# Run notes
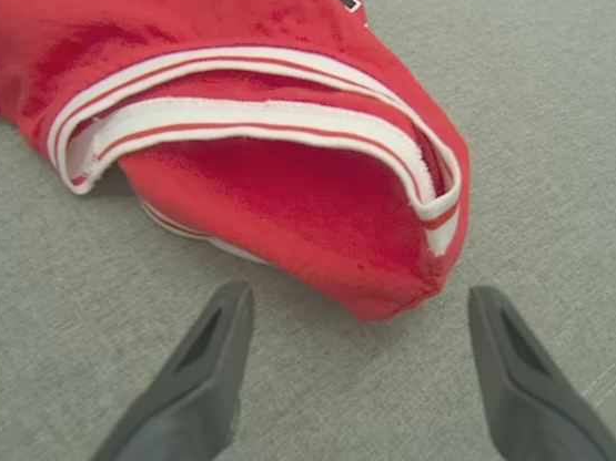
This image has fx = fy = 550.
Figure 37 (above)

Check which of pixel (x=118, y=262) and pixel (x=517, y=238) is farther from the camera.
pixel (x=517, y=238)

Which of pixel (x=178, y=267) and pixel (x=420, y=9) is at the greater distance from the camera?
pixel (x=420, y=9)

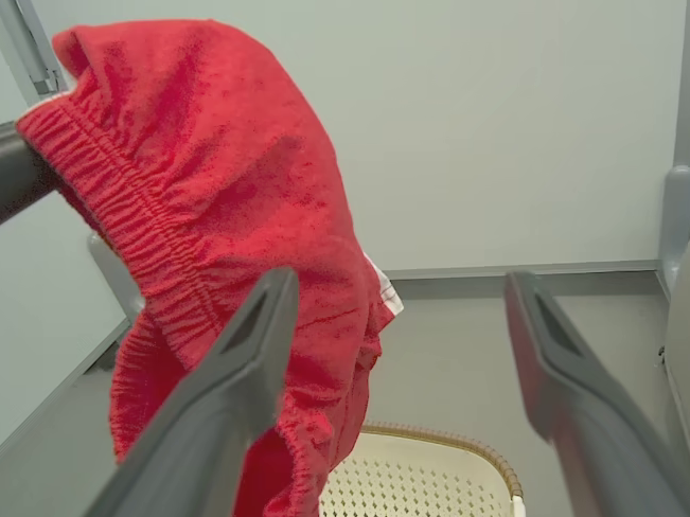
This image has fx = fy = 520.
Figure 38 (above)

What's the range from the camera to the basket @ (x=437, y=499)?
around 53.9 cm

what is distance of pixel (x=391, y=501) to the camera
around 56.6 cm

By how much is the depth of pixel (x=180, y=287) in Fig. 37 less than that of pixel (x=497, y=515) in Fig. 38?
30.9 cm

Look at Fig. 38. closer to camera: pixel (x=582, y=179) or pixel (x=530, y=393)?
pixel (x=530, y=393)

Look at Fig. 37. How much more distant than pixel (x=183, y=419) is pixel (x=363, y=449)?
around 7.6 cm

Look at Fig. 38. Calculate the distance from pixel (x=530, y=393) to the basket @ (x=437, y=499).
around 50.7 cm

